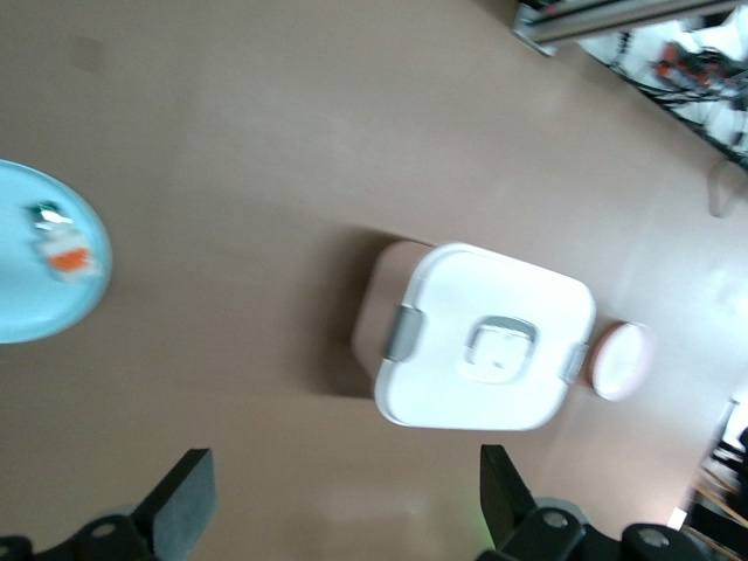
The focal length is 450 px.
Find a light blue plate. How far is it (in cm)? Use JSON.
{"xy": [40, 304], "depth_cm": 47.7}
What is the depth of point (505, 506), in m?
0.117
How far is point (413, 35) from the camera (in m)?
0.585
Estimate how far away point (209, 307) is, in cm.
56.4
